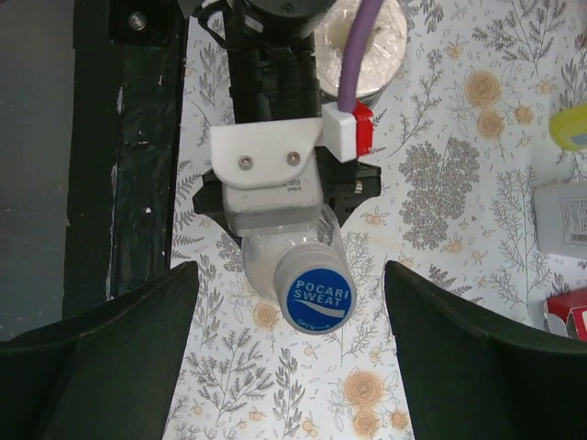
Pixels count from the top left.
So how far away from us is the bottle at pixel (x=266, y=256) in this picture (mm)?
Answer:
167 mm
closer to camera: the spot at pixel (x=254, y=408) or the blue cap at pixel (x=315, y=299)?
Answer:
The blue cap at pixel (x=315, y=299)
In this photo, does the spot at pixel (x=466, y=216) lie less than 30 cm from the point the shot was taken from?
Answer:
No
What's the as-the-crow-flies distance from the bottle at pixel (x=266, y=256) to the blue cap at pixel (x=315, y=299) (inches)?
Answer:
1.6 in
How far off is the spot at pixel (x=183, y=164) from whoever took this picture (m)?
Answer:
0.409 m
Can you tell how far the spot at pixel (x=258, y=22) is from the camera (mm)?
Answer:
161 mm
